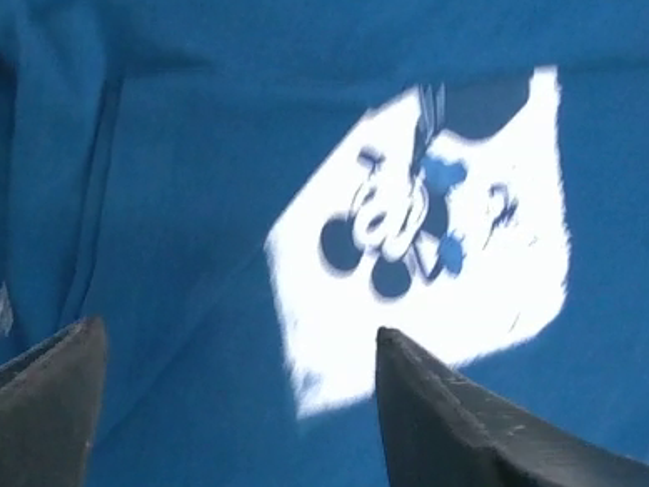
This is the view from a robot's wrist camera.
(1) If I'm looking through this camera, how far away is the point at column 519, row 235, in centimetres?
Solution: 36.7
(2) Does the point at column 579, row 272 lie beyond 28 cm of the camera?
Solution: yes
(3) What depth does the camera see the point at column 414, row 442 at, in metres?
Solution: 0.110
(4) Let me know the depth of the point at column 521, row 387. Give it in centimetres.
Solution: 37.7
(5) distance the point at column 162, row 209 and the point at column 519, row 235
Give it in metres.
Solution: 0.203
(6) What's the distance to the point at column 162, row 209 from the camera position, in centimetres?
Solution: 25.8
